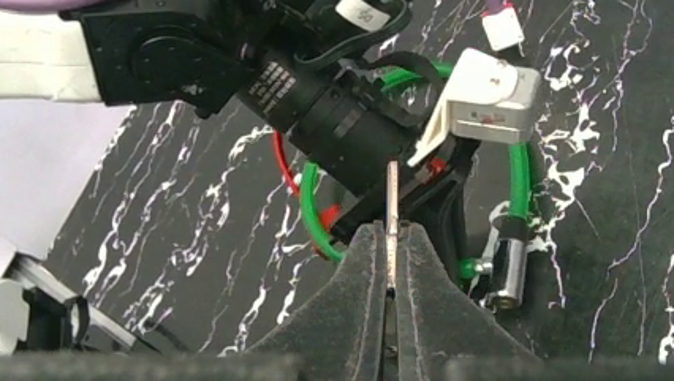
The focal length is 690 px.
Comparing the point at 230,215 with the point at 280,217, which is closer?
the point at 280,217

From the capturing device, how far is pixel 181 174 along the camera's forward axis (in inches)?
29.54

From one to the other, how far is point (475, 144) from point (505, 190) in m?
0.103

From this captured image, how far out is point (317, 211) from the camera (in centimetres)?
59.1

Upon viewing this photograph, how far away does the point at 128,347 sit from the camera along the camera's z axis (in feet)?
2.216

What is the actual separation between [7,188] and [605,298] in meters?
0.721

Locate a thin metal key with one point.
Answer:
(391, 190)

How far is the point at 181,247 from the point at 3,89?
368mm

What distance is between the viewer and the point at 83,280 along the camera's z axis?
781mm

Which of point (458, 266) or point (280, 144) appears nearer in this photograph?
point (458, 266)

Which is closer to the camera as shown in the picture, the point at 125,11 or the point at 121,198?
the point at 125,11

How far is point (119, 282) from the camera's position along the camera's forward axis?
73.6 cm

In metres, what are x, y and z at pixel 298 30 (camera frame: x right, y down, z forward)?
(-0.020, -0.083, 0.357)

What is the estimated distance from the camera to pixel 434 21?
60.9cm

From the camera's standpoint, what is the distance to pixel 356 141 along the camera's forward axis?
1.256ft

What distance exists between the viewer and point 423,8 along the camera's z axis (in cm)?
62.6

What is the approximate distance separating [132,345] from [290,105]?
0.389 m

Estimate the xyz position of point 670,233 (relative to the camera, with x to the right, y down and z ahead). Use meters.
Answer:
(0.201, 0.026, 0.398)
